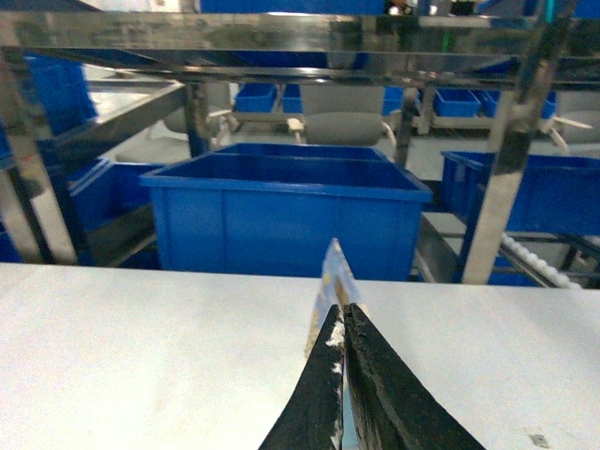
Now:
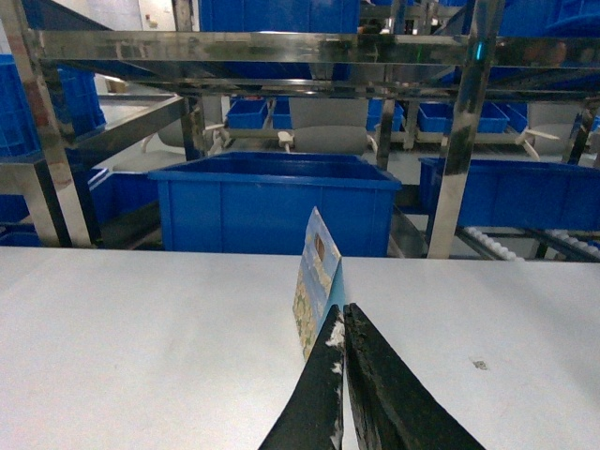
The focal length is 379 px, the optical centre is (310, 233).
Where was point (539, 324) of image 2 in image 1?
out of view
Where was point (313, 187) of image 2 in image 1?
[329, 196]
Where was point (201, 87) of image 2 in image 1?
[204, 75]
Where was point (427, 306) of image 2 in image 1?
[465, 350]
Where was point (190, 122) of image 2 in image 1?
[194, 110]
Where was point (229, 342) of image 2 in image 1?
[228, 400]
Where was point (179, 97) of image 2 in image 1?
[181, 85]
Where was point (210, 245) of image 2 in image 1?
[211, 259]
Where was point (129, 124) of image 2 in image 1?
[126, 115]
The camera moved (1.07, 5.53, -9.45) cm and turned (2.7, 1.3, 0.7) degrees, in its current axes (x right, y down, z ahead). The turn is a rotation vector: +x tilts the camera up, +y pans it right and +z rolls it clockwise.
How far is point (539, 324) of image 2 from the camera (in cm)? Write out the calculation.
Match in image 1: out of view, so can't triangulate
Depth ≈ 51.6 cm
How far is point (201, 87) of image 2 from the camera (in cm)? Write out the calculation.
Match in image 1: (204, 75)
Lens distortion: small
With the camera's turn undone = (204, 75) rotated by (-2.7, -1.3, -0.7) degrees = (195, 96)
Parallax in y = 96 − 87 = 9 px, too small to triangulate
Depth ≈ 97.4 cm
